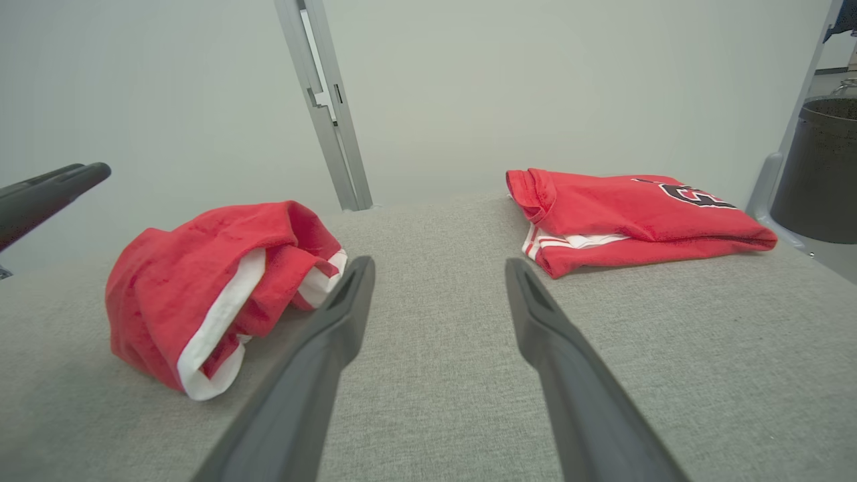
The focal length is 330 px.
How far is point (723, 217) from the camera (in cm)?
29.2
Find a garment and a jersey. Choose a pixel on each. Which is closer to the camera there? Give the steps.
Garment: pixel (201, 282), depth ~ 19.9 cm
Jersey: pixel (622, 214), depth ~ 31.5 cm
Compare the depths: 19.9 < 31.5
Answer: garment
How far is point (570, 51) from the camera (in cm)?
63.2
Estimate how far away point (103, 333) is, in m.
0.295
